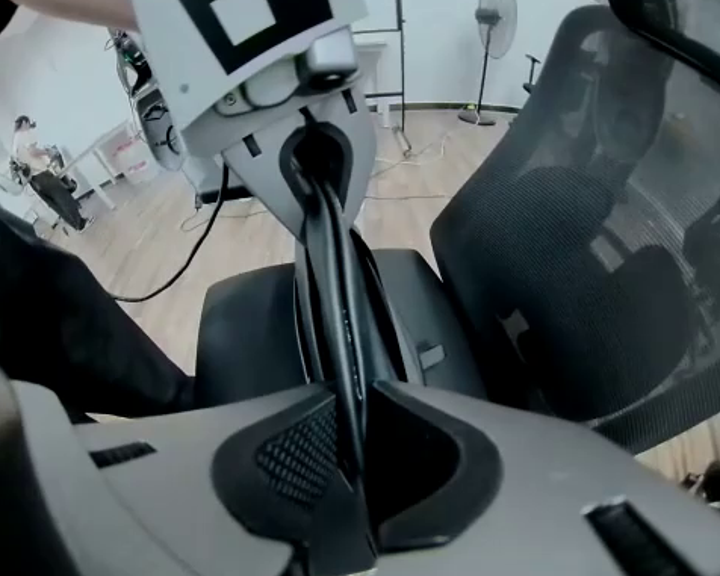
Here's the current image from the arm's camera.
Which is farther away in this picture, pixel column 158, row 170 or pixel column 391, row 244? Answer: pixel column 158, row 170
camera to pixel column 148, row 241 distance pls
Use inches. Answer: 52.5 inches
Give me the depth of pixel column 468, row 250. Use inches. Answer: 14.1 inches
Which is farther out, pixel column 212, row 351 or pixel column 215, row 144? Answer: pixel column 212, row 351
